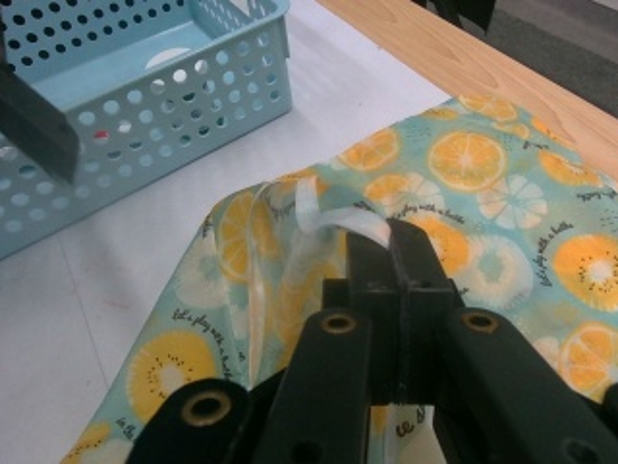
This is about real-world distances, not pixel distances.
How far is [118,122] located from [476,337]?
0.258 meters

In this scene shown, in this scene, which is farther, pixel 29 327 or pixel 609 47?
pixel 609 47

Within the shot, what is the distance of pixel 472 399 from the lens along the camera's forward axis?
0.059 metres

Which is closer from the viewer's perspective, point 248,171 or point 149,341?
point 149,341

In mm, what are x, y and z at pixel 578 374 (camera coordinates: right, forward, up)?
(133, 195, -70)

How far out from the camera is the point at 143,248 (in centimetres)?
28.3

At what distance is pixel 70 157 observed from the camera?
0.157 m

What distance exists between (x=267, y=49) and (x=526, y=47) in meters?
1.387

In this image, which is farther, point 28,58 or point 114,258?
point 28,58

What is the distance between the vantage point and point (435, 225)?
25.4cm

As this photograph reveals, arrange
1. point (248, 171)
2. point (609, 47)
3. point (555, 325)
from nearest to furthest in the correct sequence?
point (555, 325)
point (248, 171)
point (609, 47)

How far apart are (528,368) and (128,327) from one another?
0.240 m

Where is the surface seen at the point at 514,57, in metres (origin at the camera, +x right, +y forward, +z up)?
(0.674, 1.315, 0.573)

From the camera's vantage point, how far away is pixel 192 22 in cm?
43.7

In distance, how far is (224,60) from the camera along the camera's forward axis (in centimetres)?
27.4

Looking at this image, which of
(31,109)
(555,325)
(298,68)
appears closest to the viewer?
(31,109)

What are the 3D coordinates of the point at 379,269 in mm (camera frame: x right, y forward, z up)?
(15, 90, -8)

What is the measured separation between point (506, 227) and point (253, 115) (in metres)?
0.194

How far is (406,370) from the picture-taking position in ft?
0.263

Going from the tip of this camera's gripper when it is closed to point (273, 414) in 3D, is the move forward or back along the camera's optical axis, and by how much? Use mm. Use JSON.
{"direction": "back", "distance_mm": 58}

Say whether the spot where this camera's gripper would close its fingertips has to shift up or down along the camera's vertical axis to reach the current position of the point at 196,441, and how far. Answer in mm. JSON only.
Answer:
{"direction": "down", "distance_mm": 19}

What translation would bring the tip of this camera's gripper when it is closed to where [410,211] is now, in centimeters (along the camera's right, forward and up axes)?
(4.6, 15.0, 1.9)

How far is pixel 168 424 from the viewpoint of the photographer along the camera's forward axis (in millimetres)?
56

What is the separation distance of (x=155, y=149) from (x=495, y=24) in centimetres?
153.3

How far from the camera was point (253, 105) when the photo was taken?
311 millimetres

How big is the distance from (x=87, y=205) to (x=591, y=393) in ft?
1.041

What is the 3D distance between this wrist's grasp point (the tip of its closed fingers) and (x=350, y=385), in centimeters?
5.7
